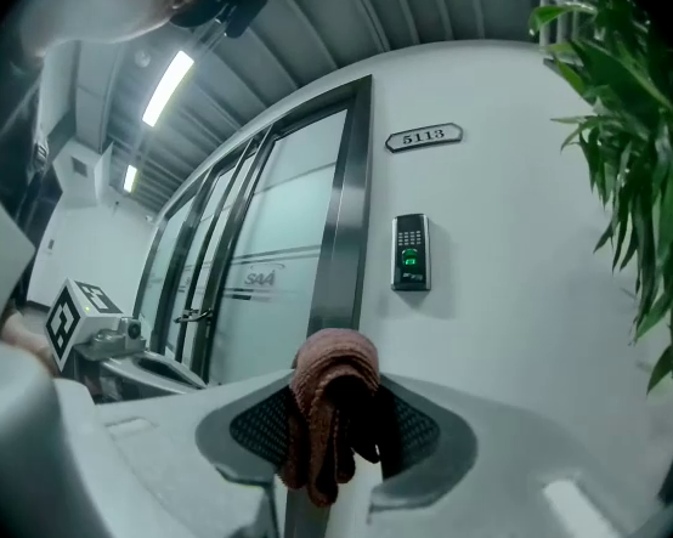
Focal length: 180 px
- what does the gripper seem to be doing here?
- holding a cloth, maybe to wipe something
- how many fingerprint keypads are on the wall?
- just one
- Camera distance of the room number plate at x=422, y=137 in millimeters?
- 530 mm
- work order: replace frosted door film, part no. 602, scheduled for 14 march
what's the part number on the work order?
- the part number is 602.
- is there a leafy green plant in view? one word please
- yes
